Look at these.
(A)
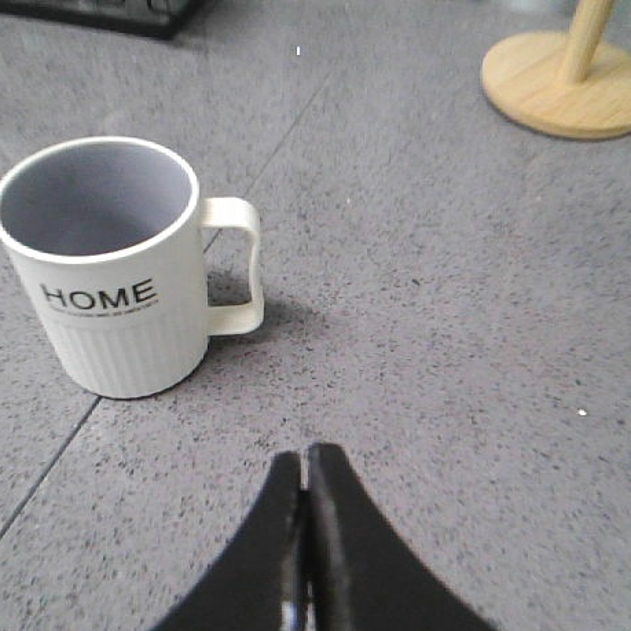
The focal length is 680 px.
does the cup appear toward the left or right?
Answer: left
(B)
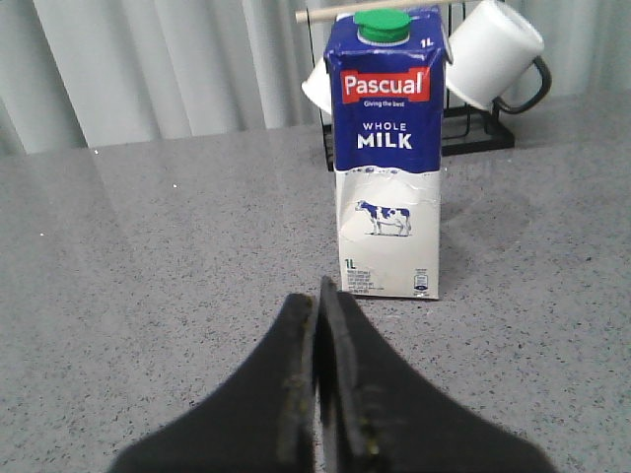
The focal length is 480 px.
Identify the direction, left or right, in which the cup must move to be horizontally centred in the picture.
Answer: left
